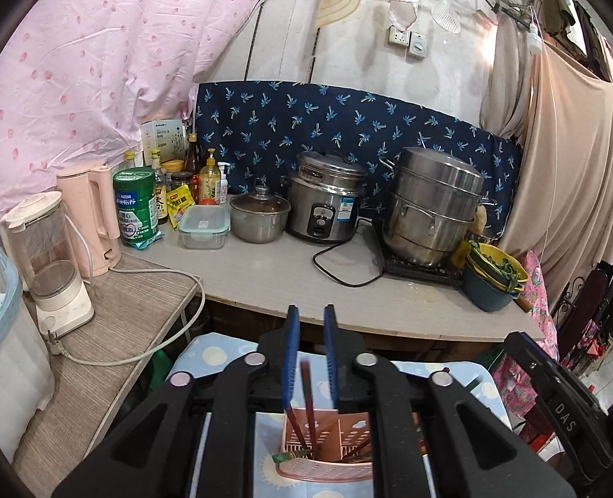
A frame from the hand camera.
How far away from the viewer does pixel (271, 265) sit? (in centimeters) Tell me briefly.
The distance from the camera to pixel (271, 265) is 64.8 centimeters.
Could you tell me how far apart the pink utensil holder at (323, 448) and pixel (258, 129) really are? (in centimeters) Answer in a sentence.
From the pink utensil holder at (323, 448) to pixel (258, 129) it is 102.3 centimeters.
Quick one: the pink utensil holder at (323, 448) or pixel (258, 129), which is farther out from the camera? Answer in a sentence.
Between pixel (258, 129) and the pink utensil holder at (323, 448), the greater distance from the camera belongs to pixel (258, 129).
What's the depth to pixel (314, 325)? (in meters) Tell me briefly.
In camera coordinates, pixel (314, 325) has a depth of 0.531 meters.
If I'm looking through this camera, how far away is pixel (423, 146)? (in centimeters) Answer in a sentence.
The estimated depth of pixel (423, 146) from the camera is 83.7 centimeters.
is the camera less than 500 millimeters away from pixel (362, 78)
no
